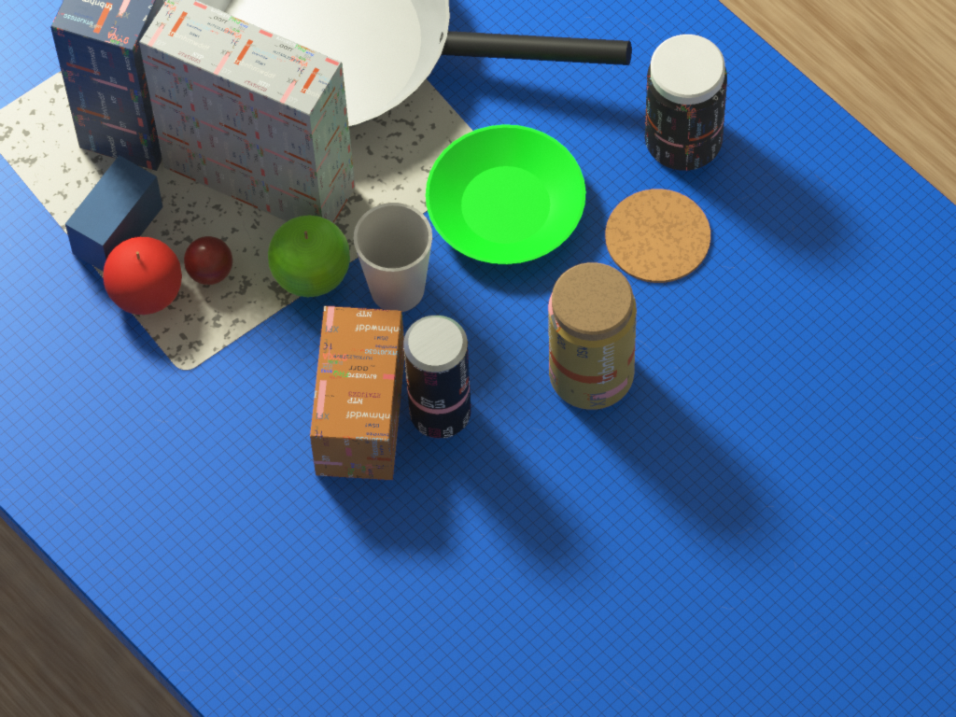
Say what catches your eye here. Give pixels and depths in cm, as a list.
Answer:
- block (114, 212): 311.1 cm
- jar (685, 103): 307.8 cm

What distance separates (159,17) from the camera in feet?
9.90

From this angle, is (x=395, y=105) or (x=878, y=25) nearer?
(x=395, y=105)

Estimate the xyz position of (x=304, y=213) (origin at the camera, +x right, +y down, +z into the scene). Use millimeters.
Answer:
(-152, -127, 3133)

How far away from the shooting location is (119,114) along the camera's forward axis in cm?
312.0

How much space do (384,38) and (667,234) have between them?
325 millimetres

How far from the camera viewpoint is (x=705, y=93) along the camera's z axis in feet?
10.08

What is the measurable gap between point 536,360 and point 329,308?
0.19 m

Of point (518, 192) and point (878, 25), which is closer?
point (518, 192)

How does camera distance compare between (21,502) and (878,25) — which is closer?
(21,502)

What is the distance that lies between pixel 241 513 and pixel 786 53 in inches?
48.18

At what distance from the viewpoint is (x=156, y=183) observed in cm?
313.4

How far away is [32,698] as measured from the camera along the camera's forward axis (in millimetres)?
3688

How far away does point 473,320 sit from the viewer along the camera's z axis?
3118 millimetres

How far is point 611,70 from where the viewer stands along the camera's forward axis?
3231 mm

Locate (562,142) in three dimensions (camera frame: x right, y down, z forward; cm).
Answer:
(7.6, -19.3, 319.8)

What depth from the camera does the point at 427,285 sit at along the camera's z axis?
3135 mm

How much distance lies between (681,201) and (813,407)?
0.754 feet
